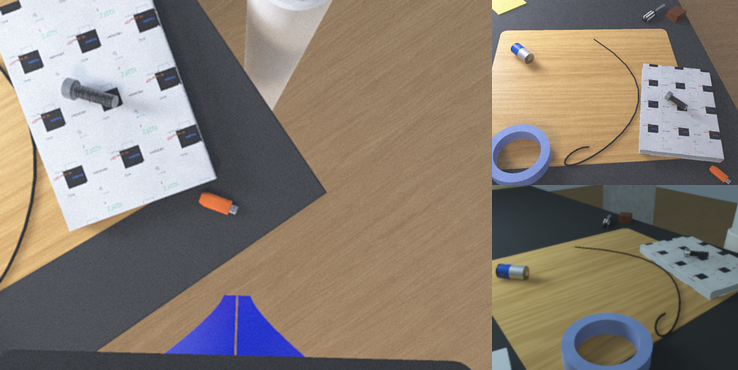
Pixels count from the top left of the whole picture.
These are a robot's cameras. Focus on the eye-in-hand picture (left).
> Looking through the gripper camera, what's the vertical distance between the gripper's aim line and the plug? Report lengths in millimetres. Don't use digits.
Up: thirty-three millimetres
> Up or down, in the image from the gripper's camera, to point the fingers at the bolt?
Up
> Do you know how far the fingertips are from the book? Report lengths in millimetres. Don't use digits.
Two hundred thirty-eight millimetres
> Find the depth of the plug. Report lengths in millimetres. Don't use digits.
Three hundred twenty-nine millimetres
